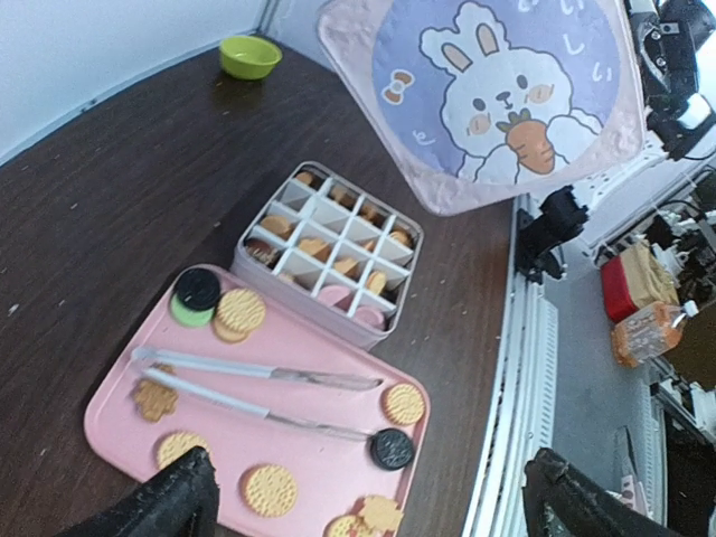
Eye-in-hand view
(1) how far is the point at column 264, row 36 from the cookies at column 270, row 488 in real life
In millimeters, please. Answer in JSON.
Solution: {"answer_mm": 878}
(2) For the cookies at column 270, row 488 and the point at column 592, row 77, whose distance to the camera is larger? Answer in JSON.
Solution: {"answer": "cookies at column 270, row 488"}
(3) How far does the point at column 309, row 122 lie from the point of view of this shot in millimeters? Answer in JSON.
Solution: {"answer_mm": 599}
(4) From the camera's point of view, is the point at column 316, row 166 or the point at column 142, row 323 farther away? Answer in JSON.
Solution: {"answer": "point at column 316, row 166"}
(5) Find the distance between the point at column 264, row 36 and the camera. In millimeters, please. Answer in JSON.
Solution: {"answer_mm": 727}
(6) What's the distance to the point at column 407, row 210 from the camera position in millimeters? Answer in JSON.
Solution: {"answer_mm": 590}
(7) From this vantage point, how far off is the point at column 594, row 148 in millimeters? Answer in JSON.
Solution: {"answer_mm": 222}
